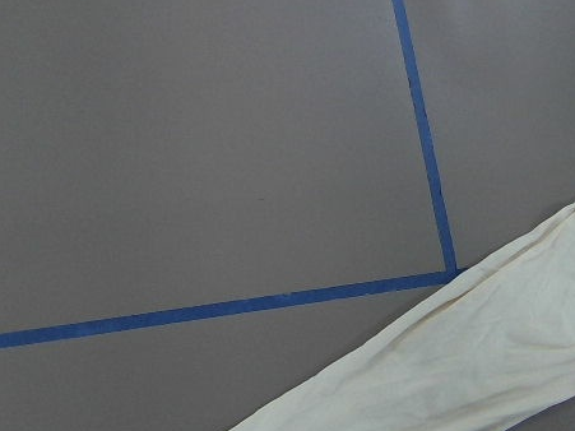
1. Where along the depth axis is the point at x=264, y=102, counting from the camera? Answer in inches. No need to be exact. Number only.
19
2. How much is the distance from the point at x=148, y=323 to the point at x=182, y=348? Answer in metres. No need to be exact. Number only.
0.03
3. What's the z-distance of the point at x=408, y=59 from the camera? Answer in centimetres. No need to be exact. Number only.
50
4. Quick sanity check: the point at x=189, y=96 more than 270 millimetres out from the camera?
Yes
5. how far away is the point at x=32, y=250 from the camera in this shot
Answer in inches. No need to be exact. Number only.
17
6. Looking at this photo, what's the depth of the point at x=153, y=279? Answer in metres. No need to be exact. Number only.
0.43
